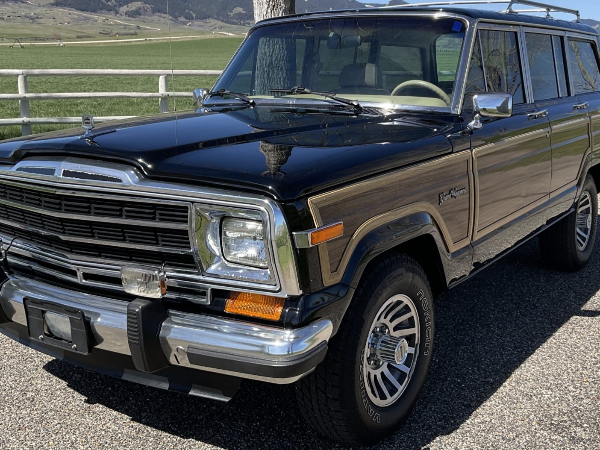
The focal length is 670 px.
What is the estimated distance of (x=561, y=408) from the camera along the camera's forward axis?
3.30 meters

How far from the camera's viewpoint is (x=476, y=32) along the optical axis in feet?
12.5

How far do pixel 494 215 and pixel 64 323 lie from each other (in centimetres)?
236

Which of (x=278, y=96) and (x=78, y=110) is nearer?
(x=278, y=96)

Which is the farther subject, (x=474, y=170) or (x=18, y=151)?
(x=474, y=170)

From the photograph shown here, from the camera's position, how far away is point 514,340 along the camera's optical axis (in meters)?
4.17

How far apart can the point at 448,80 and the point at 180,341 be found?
2.15m

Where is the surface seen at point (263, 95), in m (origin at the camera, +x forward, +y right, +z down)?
(4.05, -0.22, -0.79)

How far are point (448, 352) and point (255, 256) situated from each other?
6.39 ft

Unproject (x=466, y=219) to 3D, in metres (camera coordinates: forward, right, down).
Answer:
(3.45, 0.86, -0.03)

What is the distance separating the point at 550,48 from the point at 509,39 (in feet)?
2.54

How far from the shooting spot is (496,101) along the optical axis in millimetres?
3413

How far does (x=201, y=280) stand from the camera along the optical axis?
252 cm

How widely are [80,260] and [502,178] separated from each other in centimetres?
235

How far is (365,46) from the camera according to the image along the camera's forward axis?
387 centimetres

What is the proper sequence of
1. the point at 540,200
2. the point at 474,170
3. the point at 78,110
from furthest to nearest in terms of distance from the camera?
the point at 78,110
the point at 540,200
the point at 474,170

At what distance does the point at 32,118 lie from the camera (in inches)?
434

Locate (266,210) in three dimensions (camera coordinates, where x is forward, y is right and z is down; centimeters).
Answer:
(233, -12, -5)

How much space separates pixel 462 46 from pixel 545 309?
2048mm

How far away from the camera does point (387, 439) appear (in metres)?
3.03

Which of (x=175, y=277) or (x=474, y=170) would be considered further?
(x=474, y=170)

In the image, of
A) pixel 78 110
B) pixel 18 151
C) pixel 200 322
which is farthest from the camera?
pixel 78 110

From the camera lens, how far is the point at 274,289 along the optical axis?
2417mm
